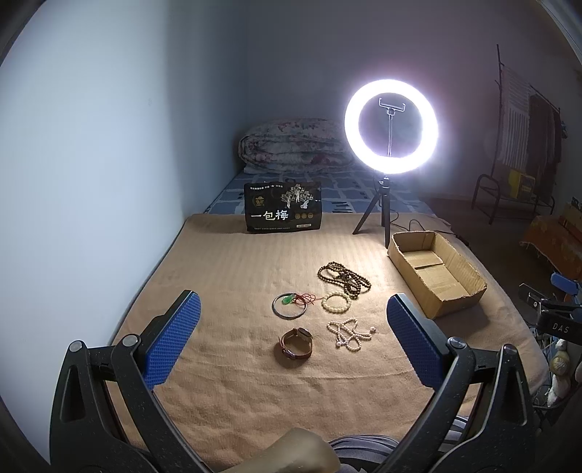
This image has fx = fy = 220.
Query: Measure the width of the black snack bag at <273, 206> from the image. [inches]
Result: The black snack bag at <273, 206>: about 5.9in.
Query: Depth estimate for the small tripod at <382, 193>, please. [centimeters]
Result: Roughly 60.7cm.
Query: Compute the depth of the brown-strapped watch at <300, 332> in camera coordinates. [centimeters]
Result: The brown-strapped watch at <300, 332> sits about 36.3cm away.
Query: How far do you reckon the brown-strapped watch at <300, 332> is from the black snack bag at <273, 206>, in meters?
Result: 0.402m or so.
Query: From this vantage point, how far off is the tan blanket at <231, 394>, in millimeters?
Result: Maybe 269mm.
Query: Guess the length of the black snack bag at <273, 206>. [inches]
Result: Probably 9.2in.
